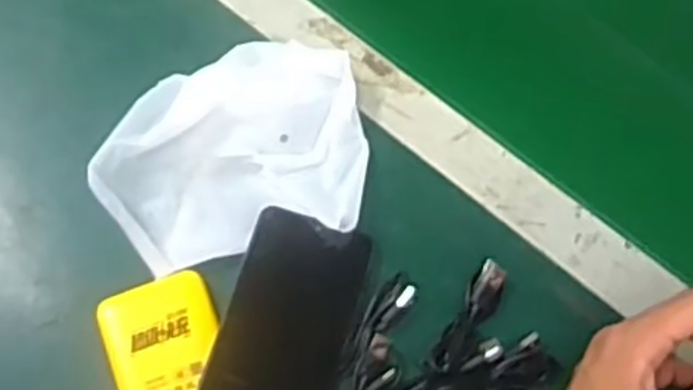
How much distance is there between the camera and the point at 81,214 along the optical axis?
53.9cm

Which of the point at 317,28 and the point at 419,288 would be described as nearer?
the point at 419,288

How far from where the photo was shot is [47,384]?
50.6 cm

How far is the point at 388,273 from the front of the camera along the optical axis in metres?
0.52

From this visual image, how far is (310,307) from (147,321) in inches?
3.90

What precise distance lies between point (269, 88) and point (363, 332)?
0.534 ft

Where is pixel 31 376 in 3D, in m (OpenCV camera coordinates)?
(-0.196, 0.112, 0.508)

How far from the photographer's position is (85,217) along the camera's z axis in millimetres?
539

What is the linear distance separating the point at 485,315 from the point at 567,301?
5.0 cm

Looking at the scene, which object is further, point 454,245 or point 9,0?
point 9,0

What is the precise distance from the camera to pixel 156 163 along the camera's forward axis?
0.52m

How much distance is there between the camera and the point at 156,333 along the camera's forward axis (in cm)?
49.8

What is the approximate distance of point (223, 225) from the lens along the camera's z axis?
0.53 metres

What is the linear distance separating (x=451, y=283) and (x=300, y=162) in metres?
0.12

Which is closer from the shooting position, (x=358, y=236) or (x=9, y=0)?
(x=358, y=236)

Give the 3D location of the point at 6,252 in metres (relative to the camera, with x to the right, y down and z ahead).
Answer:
(-0.218, 0.037, 0.529)

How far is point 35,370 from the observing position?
50.9 cm

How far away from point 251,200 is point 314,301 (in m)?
0.08

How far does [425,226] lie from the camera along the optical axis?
53.8cm

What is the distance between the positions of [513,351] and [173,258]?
21.1cm

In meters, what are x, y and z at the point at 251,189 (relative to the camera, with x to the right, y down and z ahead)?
(-0.060, -0.003, 0.534)
